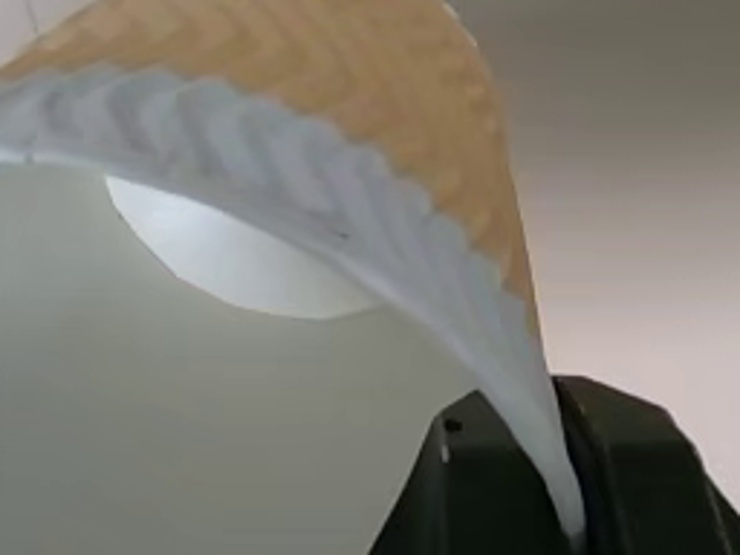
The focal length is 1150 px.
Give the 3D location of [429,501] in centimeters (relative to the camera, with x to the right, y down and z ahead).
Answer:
(0.4, 1.4, 7.1)

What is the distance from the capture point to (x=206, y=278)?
0.551 feet

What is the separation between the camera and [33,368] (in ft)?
0.436

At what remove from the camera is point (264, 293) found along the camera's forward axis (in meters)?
0.169

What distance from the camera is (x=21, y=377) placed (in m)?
0.130

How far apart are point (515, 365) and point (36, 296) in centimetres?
8.0

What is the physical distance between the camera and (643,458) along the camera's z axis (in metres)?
0.073

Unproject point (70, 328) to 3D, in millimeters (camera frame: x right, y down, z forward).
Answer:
(-37, 6, 143)

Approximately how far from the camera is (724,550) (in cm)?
6.7

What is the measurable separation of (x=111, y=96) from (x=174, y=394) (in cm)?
9.2

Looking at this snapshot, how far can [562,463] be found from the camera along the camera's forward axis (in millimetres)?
70

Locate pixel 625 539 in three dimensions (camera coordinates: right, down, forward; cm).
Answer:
(1.5, 1.6, 6.7)

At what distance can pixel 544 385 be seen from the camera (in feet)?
0.237

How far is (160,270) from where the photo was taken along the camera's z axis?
16.4 cm
